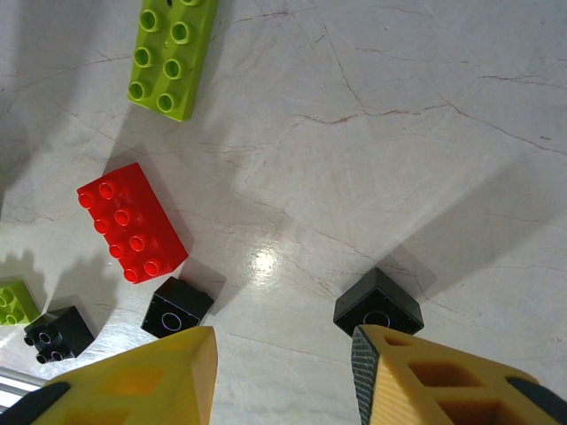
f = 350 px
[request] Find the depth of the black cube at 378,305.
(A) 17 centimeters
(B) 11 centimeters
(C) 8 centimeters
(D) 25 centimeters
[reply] (A)
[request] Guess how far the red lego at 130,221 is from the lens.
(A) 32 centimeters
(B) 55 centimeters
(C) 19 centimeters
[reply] (C)
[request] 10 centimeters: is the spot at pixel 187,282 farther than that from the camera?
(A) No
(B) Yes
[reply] (B)
